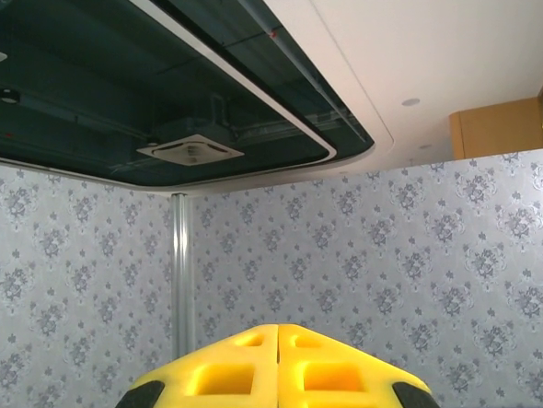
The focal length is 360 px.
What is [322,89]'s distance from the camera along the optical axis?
3.031 meters

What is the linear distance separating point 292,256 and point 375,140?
132.65 inches

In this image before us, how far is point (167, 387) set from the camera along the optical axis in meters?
0.061

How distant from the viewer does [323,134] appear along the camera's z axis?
4002 mm

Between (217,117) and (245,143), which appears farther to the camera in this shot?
(245,143)

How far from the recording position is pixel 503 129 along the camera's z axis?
10.084 feet

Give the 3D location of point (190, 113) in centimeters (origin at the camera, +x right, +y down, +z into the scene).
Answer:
(-89.5, -100.2, 402.7)

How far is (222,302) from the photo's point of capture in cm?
83.7

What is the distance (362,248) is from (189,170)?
181.62 inches

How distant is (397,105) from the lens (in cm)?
304.9

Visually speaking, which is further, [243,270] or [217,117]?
[217,117]

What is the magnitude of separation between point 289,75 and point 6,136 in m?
2.516

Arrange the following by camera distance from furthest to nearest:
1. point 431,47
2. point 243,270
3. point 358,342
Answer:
point 431,47, point 243,270, point 358,342

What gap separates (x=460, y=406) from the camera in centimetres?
60.9

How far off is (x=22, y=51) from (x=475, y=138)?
3.699 meters

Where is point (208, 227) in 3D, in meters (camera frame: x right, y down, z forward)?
(-0.152, 0.056, 0.875)

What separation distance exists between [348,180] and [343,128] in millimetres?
3363

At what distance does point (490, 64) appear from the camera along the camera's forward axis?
8.050 ft

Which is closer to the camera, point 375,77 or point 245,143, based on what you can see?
point 375,77

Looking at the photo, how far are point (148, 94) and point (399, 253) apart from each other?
3270 mm

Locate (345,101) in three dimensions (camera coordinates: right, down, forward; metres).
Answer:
(0.607, -0.837, 2.967)

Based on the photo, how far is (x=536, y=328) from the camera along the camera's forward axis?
1.887 feet

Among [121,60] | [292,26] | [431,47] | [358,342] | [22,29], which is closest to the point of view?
[358,342]
